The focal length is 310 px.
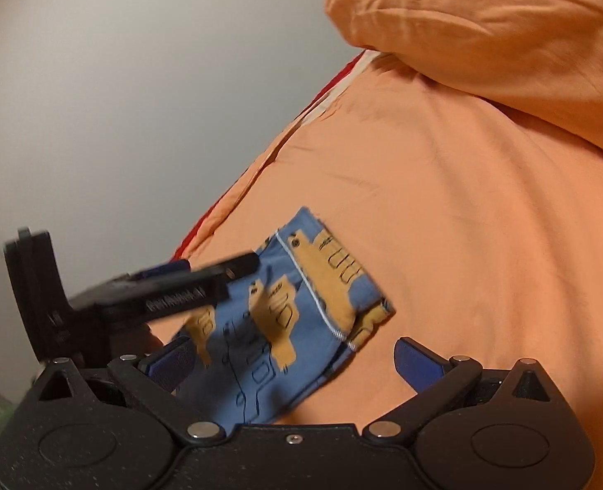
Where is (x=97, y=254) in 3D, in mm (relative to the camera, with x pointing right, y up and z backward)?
(-1069, -34, -1365)

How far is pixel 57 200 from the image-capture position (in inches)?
47.00

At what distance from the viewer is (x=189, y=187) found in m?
1.380

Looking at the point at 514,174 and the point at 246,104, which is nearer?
the point at 514,174

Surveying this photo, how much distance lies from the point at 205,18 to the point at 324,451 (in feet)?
5.082

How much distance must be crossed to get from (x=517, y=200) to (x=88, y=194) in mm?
1621

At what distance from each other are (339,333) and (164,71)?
142.6 centimetres

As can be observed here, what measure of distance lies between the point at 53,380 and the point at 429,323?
152mm

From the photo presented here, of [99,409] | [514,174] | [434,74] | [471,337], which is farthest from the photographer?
[434,74]

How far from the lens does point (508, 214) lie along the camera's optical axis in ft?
0.424

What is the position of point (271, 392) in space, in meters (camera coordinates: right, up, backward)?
(-0.019, -0.095, -0.181)

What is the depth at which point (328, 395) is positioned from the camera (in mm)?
151

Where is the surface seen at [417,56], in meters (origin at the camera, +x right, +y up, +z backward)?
(0.098, 0.161, -0.213)

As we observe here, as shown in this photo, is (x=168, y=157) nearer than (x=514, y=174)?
No

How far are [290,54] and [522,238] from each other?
4.767ft

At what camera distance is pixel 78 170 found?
1179mm

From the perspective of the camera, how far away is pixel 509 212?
0.129 metres

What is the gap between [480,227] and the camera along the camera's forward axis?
139 millimetres

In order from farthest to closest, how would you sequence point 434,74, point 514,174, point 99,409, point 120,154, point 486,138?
point 120,154, point 434,74, point 486,138, point 514,174, point 99,409

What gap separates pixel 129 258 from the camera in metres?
1.426

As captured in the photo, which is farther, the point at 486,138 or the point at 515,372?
the point at 486,138

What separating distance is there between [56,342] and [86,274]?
1630 millimetres

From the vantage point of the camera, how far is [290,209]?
1.062ft
